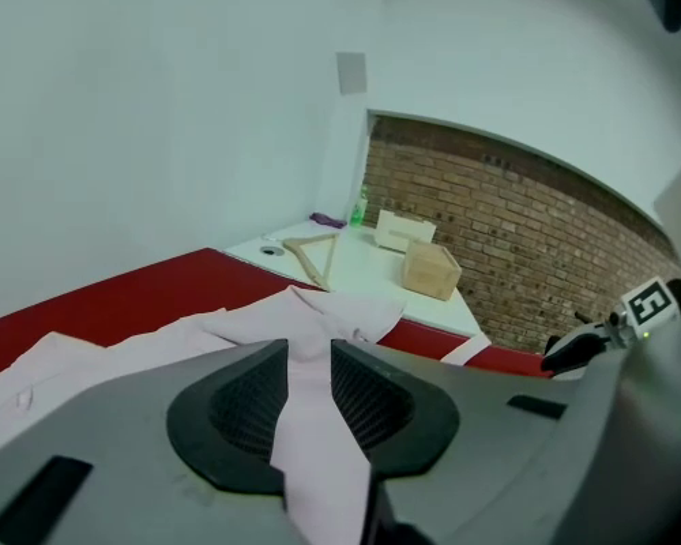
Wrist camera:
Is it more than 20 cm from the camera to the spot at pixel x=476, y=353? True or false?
true

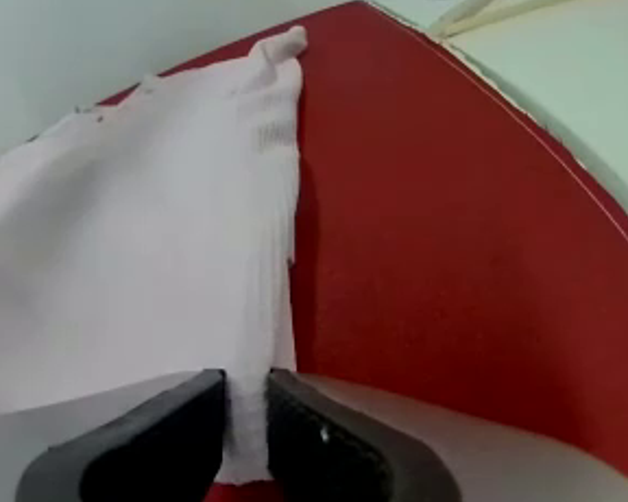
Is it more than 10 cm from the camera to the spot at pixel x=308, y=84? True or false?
true

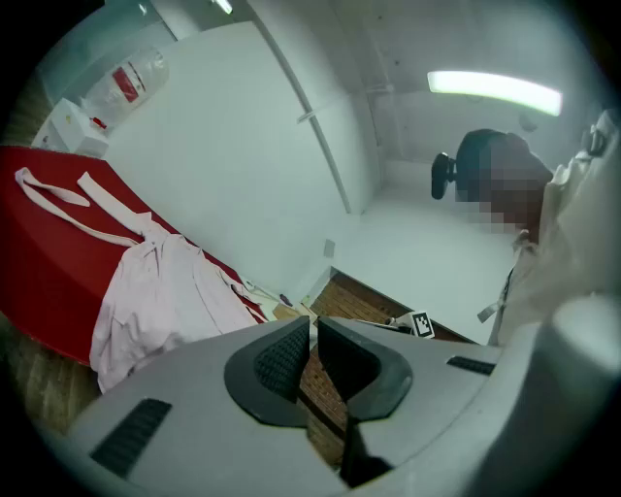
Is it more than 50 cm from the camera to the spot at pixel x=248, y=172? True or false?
true

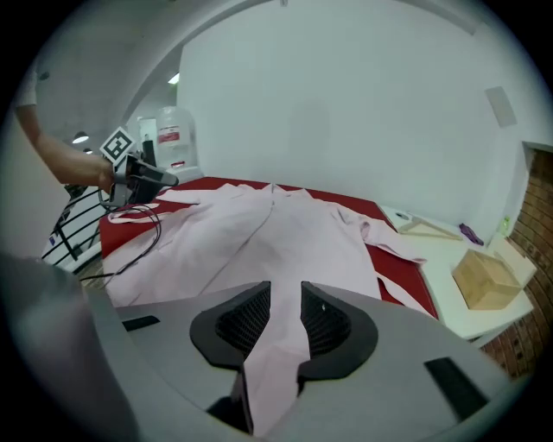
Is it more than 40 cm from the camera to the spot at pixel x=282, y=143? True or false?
true

